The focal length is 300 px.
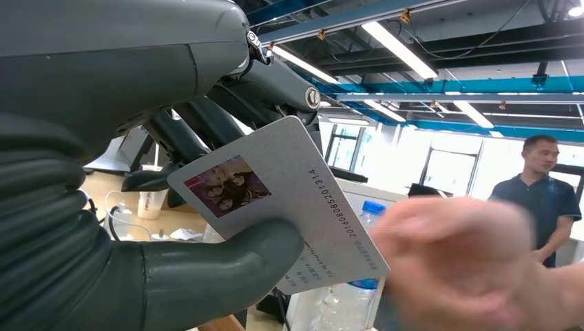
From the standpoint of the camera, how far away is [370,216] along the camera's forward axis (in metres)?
0.379

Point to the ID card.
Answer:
[289,200]
